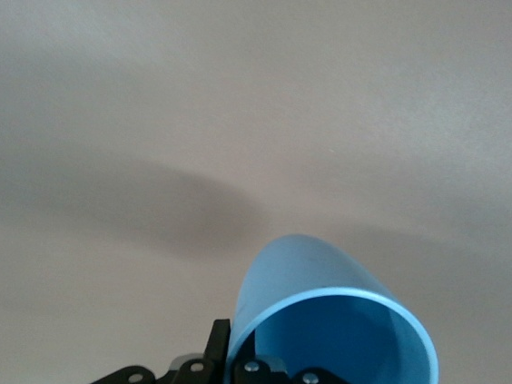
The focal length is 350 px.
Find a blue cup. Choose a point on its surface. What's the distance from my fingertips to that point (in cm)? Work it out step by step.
Where the fingertips would meet: at (233, 354), depth ≈ 16.4 cm
Blue cup: at (316, 310), depth ≈ 21.7 cm
Ahead = object depth - fingertip depth = 21.7 - 16.4 = 5.3 cm
Right of the fingertips ≈ 4.8 cm
Down from the fingertips ≈ -0.7 cm
Total distance = sqrt(ahead^2 + right^2 + down^2) = sqrt(5.3^2 + 4.8^2 + (-0.7)^2) = 7.2 cm
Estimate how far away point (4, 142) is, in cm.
28.8
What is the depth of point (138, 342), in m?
0.351
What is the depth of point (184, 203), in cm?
30.4
